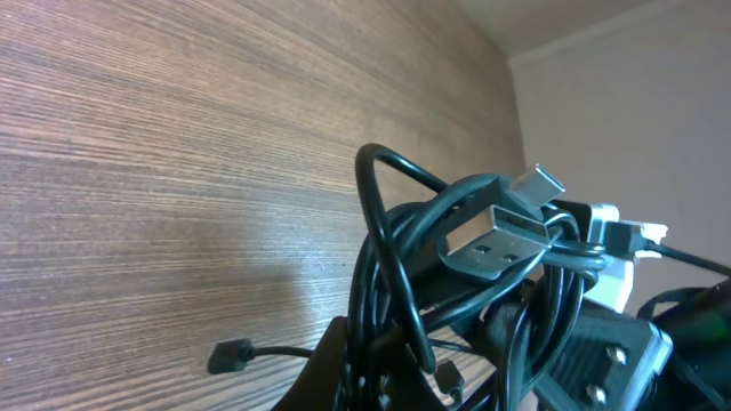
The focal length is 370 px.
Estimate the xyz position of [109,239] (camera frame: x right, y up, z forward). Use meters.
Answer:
(-0.150, -0.019, 0.214)

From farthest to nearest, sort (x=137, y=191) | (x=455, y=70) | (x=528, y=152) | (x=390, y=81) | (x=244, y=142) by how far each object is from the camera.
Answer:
(x=528, y=152) > (x=455, y=70) > (x=390, y=81) > (x=244, y=142) > (x=137, y=191)

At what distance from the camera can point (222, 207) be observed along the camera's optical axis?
0.271m

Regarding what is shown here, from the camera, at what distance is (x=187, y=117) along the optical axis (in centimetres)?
26.2

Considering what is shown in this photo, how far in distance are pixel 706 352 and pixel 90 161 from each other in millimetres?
378

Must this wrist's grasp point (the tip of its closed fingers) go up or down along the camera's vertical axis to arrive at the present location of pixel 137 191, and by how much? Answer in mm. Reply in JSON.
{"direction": "up", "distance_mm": 43}

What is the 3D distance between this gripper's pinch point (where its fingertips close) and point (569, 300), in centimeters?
7.2

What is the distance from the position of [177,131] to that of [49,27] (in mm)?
84

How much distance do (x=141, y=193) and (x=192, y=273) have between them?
0.061m

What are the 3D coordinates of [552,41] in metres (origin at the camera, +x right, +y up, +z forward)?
(0.418, 0.371, 0.825)

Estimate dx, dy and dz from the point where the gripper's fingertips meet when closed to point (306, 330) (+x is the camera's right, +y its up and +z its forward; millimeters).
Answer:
(-49, -70, 215)

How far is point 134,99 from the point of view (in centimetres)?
23.6

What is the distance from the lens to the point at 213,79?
0.281 metres

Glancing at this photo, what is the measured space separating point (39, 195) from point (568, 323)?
25.3cm

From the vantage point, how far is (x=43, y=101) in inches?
7.91

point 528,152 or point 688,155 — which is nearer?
point 688,155

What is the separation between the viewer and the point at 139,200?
230 mm

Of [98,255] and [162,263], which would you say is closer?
[98,255]

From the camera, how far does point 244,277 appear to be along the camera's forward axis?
27.6cm

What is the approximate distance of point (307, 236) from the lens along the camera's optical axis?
1.076ft

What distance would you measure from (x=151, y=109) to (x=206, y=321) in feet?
0.480

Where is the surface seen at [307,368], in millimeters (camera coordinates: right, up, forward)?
(-10, -29, 66)

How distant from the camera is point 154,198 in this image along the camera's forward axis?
0.237 m

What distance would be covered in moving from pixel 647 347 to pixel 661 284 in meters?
0.663

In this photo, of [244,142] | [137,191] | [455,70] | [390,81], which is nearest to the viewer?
[137,191]

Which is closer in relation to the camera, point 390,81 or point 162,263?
point 162,263

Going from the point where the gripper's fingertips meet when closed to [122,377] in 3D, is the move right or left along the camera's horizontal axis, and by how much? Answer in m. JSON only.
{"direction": "left", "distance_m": 0.137}
